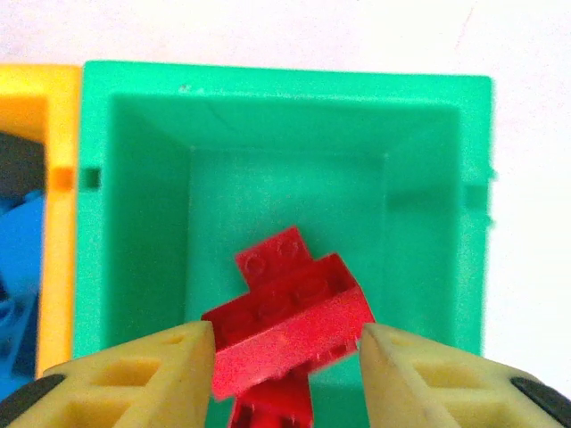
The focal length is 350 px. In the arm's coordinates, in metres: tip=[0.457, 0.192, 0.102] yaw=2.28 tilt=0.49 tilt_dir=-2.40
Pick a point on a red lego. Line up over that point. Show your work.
Red lego: pixel (274, 403)
Where the gripper would land: (290, 303)
Offset right in the image ~ -0.006 m
Offset up in the image ~ -0.039 m
Image right, in the arm's axes = (cos(yaw), sin(yaw)) = (cos(2.28), sin(2.28)) = (-0.651, 0.759)
Image up, in the arm's axes = (-sin(yaw), cos(yaw)) = (-0.759, -0.651)
Move = offset right * image right + offset up * image up = -0.006 * (-0.651, 0.759) + (-0.039) * (-0.759, -0.651) = (0.034, 0.021) m
New position = tip + move = (0.457, 0.192) + (0.034, 0.021) = (0.491, 0.213) m
Distance to move = sqrt(0.034**2 + 0.021**2) = 0.040 m
Lined up to begin with (within 0.02 m)? 0.040 >= 0.02, so no
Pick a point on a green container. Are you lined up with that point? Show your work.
Green container: pixel (205, 160)
Where the gripper would land: (290, 303)
Offset right in the image ~ -0.043 m
Offset up in the image ~ 0.062 m
Image right, in the arm's axes = (cos(yaw), sin(yaw)) = (cos(2.28), sin(2.28)) = (-0.651, 0.759)
Image up, in the arm's axes = (-sin(yaw), cos(yaw)) = (-0.759, -0.651)
Move = offset right * image right + offset up * image up = -0.043 * (-0.651, 0.759) + 0.062 * (-0.759, -0.651) = (-0.019, -0.073) m
New position = tip + move = (0.457, 0.192) + (-0.019, -0.073) = (0.438, 0.119) m
Distance to move = sqrt((-0.019)**2 + (-0.073)**2) = 0.075 m
Lined up (within 0.02 m)? 0.075 >= 0.02, so no
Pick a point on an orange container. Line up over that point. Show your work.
Orange container: pixel (38, 94)
Where the gripper would land: (290, 303)
Offset right in the image ~ -0.075 m
Offset up in the image ~ 0.069 m
Image right, in the arm's axes = (cos(yaw), sin(yaw)) = (cos(2.28), sin(2.28)) = (-0.651, 0.759)
Image up, in the arm's axes = (-sin(yaw), cos(yaw)) = (-0.759, -0.651)
Move = offset right * image right + offset up * image up = -0.075 * (-0.651, 0.759) + 0.069 * (-0.759, -0.651) = (-0.004, -0.102) m
New position = tip + move = (0.457, 0.192) + (-0.004, -0.102) = (0.453, 0.090) m
Distance to move = sqrt((-0.004)**2 + (-0.102)**2) = 0.102 m
Lined up to begin with (within 0.02 m)? 0.102 >= 0.02, so no
